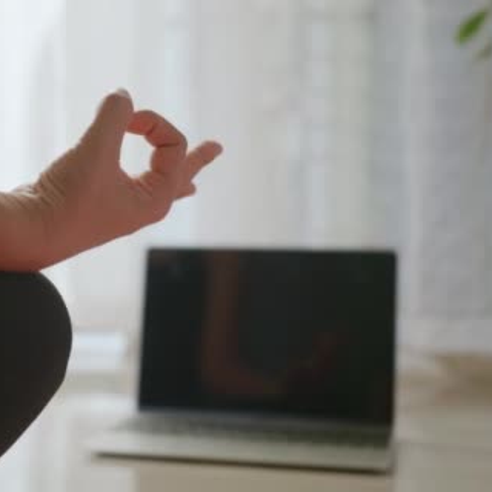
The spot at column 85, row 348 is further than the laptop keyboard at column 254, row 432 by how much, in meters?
0.67 m.

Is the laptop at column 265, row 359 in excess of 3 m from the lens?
No.

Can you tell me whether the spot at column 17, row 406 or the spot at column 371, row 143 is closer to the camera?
The spot at column 17, row 406.

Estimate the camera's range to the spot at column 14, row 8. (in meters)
2.78 m.

